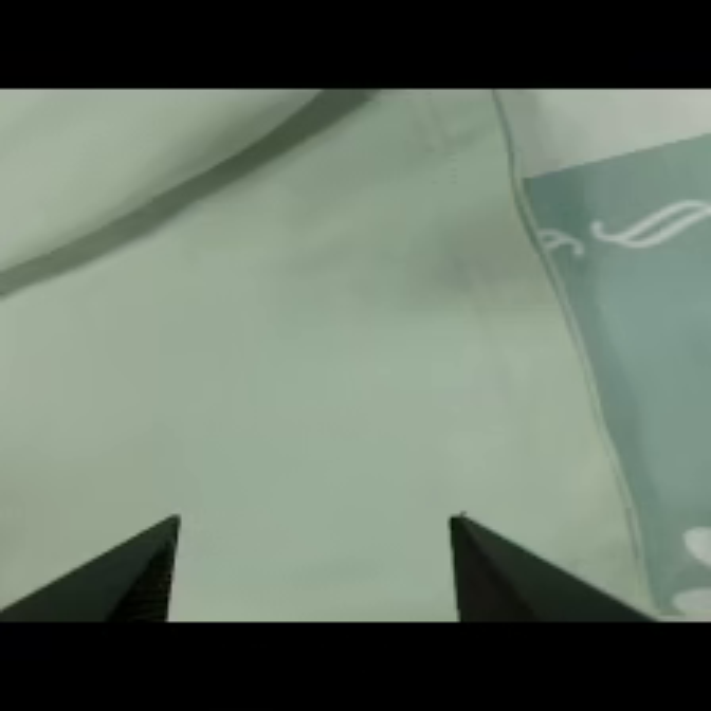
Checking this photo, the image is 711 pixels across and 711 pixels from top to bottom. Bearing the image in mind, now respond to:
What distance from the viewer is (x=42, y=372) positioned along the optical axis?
335mm

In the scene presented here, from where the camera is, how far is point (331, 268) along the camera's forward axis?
0.25 m

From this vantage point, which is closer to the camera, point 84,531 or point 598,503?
point 598,503

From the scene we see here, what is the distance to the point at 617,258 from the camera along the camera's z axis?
0.660 feet

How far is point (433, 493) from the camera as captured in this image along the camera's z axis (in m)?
0.26

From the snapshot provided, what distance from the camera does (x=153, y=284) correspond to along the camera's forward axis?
11.31 inches

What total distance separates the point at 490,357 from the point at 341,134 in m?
0.08

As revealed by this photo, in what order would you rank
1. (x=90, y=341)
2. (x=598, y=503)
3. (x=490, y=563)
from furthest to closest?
(x=90, y=341) > (x=598, y=503) > (x=490, y=563)

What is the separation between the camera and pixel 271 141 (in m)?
0.24

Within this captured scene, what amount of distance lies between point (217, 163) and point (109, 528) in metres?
0.18

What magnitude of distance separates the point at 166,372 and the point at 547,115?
0.17 meters

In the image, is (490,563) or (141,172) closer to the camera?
(490,563)

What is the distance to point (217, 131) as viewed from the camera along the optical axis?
25.1 cm

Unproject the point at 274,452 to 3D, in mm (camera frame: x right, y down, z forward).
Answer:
(-13, 22, 285)

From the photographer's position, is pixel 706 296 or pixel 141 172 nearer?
pixel 706 296

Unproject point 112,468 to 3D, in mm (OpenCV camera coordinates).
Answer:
(-90, 34, 334)

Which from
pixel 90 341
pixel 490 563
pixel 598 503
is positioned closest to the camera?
pixel 490 563

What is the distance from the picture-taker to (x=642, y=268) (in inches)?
7.83

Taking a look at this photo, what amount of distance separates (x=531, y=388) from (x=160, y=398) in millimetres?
154

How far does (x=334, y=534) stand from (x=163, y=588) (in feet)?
0.37

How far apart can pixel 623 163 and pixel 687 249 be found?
28mm

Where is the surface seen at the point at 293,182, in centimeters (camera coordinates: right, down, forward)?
(-0.5, -7.1, 24.3)

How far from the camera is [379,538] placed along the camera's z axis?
10.75 inches
